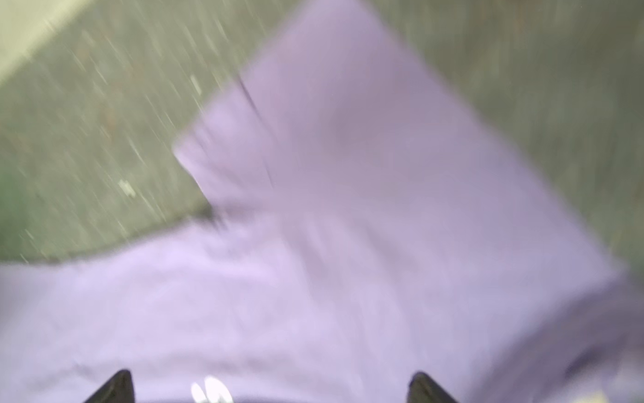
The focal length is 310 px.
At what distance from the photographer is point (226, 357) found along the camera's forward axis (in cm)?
21.8

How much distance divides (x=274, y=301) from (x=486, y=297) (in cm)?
12.6

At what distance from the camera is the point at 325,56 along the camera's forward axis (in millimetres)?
224

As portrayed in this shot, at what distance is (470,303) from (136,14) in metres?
0.356

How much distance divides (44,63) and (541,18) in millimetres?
458

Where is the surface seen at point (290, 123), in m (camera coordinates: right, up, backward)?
(-0.025, 0.053, -0.226)

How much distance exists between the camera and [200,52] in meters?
0.254

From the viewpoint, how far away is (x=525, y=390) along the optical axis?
0.577ft

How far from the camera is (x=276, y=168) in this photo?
0.735ft

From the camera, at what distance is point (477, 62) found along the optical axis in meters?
0.199

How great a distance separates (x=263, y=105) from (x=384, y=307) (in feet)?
0.514

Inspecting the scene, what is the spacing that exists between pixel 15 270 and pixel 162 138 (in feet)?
0.772

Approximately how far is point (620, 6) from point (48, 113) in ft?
1.532

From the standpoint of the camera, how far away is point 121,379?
2.97 inches

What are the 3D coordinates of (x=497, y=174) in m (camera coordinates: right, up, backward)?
(0.095, 0.013, -0.190)

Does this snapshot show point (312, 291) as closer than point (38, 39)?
Yes

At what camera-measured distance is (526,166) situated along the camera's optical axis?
18.7cm

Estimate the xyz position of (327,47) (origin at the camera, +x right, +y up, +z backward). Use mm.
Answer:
(2, 102, -225)

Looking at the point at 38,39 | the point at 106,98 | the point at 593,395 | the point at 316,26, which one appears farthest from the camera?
the point at 38,39

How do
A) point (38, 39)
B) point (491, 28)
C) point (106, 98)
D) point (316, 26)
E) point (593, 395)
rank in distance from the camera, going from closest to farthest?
point (593, 395) → point (491, 28) → point (316, 26) → point (106, 98) → point (38, 39)

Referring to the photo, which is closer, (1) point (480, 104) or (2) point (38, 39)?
(1) point (480, 104)

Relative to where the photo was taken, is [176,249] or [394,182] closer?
[394,182]

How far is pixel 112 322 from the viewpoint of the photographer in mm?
249
